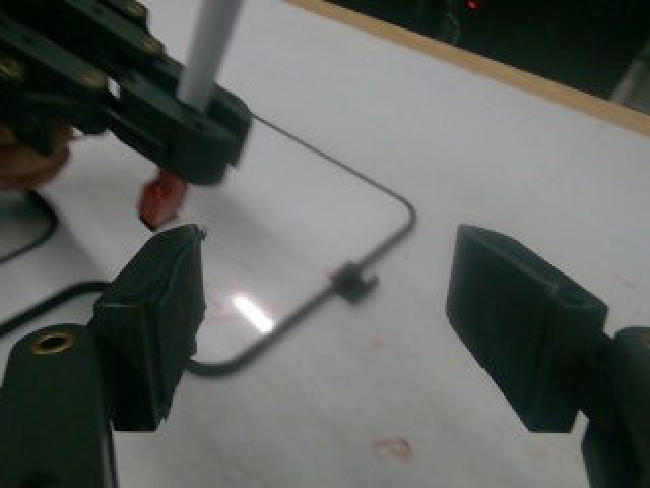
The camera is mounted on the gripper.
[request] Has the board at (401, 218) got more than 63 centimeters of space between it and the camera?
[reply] no
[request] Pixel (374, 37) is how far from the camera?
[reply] approximately 47.9 centimeters
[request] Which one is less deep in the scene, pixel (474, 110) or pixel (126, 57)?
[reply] pixel (126, 57)
